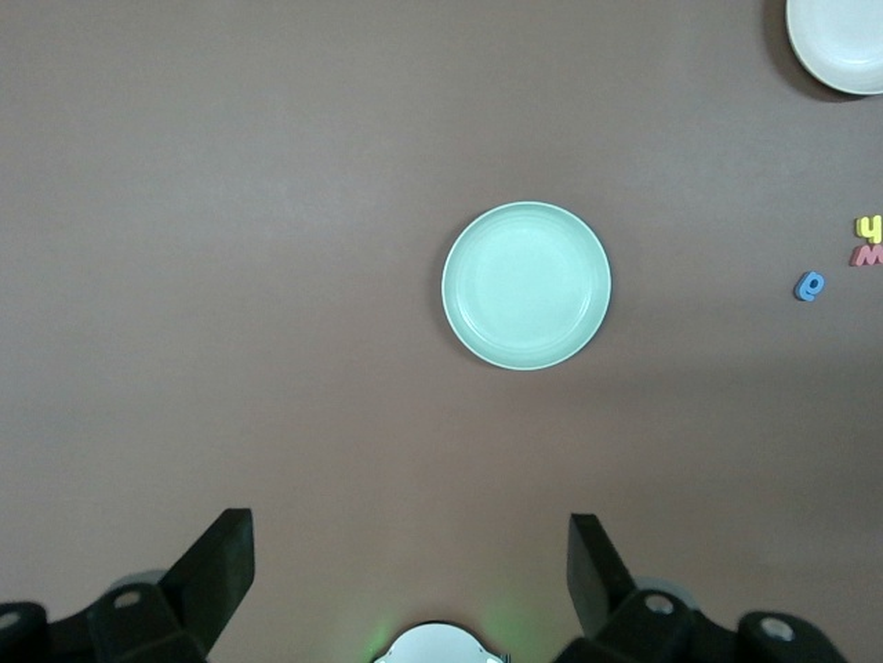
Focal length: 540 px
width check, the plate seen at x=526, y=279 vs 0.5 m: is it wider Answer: No.
